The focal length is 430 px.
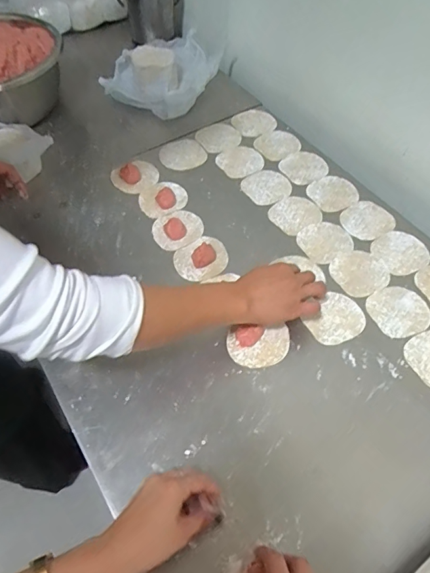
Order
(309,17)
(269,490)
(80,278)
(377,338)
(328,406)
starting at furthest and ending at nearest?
(309,17), (377,338), (328,406), (269,490), (80,278)

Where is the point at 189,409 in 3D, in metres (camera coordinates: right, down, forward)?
(-0.032, 0.153, 0.533)

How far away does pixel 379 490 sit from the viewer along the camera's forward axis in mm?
480

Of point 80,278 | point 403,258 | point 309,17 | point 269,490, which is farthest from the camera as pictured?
point 309,17

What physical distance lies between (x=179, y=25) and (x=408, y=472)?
3.384 feet

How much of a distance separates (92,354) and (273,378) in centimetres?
25.3

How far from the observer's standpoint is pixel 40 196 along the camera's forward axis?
2.446 feet

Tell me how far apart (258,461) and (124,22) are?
101.0cm

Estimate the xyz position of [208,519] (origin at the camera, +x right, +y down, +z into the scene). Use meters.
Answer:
(-0.007, 0.241, 0.443)

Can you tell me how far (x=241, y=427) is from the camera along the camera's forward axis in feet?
1.70

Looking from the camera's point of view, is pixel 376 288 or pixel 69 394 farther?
pixel 376 288

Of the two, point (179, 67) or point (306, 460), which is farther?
point (179, 67)

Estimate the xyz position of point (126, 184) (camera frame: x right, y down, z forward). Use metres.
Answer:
(-0.156, -0.179, 0.749)

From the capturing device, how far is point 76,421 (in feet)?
1.72

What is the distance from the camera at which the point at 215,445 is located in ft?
1.67

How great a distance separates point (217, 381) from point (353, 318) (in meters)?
0.21

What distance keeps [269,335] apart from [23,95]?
620mm

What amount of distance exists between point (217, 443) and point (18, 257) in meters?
0.31

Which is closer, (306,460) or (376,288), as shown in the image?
(306,460)

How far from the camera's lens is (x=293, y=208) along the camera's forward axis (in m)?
0.73

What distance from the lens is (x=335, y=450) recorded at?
1.647 ft

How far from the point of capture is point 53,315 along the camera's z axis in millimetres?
360

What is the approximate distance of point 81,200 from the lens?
733mm
